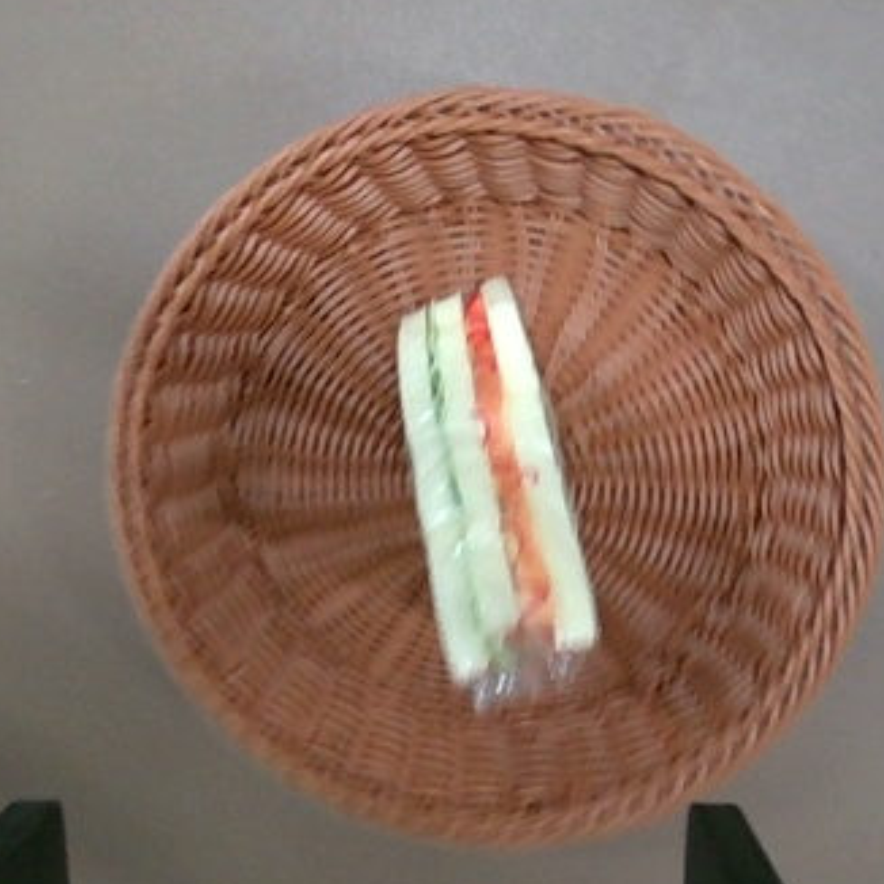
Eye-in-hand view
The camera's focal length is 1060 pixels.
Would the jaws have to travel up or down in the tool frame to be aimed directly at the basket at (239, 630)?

For pointing at the basket at (239, 630), the required vertical shift in the end effector's frame is down.

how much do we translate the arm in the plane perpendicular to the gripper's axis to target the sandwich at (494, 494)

2.4 cm to the right and 1.4 cm up in the gripper's own frame.

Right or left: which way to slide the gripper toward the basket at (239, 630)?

left

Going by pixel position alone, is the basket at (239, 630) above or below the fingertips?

The basket at (239, 630) appears above the fingertips in the 2D image.

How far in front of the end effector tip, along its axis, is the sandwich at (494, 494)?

20.4 cm in the pointing direction.

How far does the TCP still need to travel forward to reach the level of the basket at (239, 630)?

The basket at (239, 630): 27.2 cm.

